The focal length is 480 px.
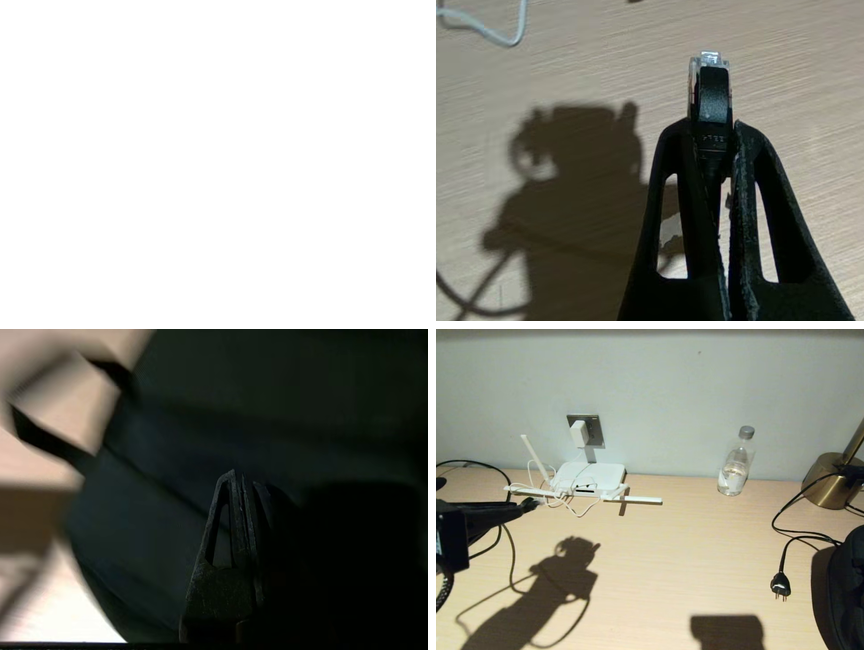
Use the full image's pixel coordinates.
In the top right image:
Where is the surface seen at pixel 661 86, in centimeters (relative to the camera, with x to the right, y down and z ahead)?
(1.0, -6.3, 40.3)

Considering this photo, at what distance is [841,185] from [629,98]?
0.190 m

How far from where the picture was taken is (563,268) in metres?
0.353

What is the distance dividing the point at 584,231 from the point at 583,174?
1.74 inches

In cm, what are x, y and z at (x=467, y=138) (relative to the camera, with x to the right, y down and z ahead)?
(-14.3, -1.8, 37.8)

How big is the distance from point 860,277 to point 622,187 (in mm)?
198

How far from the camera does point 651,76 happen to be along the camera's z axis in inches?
15.93

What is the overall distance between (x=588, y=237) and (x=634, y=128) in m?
0.095

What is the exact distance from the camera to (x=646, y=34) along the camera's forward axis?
418 mm

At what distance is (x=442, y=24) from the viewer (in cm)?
40.6

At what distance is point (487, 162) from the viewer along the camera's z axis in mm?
374

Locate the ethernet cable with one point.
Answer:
(710, 100)

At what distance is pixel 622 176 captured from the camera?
0.376 m

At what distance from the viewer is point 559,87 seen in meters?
0.397

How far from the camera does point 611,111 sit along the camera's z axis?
393 millimetres
